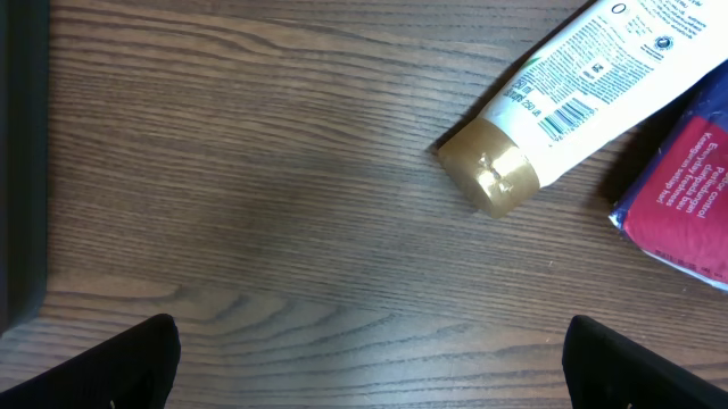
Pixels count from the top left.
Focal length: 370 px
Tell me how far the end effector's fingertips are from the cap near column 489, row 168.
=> 107 mm
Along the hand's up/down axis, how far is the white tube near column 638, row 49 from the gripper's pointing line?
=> up: 63 mm
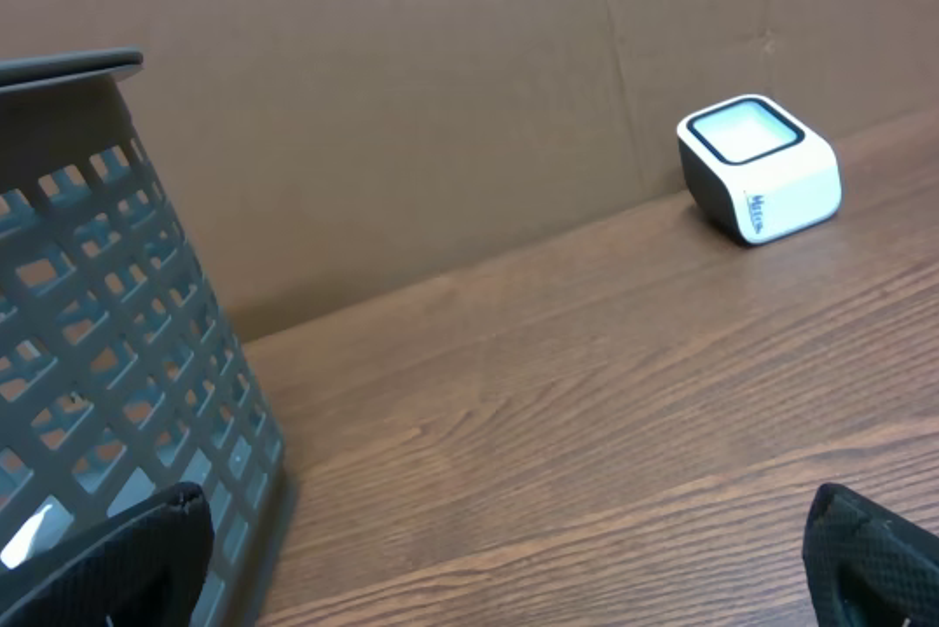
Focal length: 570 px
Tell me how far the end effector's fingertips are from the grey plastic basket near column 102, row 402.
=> 204 mm
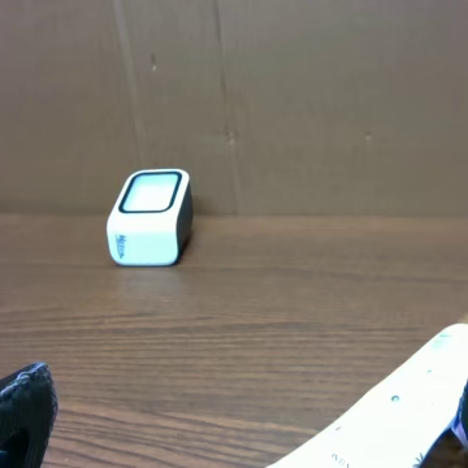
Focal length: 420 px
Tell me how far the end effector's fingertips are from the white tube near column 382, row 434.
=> 189 mm
